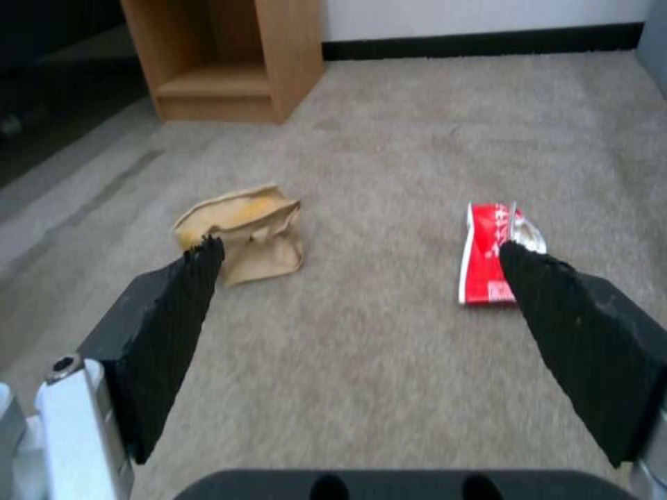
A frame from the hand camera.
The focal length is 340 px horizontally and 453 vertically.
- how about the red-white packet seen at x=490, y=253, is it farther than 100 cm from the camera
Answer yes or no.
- No
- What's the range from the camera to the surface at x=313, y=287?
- 47.8 cm
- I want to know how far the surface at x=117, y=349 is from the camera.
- 7.3 cm
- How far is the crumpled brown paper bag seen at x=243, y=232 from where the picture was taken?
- 46.2 cm
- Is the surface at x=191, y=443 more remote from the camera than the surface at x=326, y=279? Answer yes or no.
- No
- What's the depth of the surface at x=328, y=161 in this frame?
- 70.5 cm
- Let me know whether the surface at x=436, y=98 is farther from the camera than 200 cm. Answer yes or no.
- No
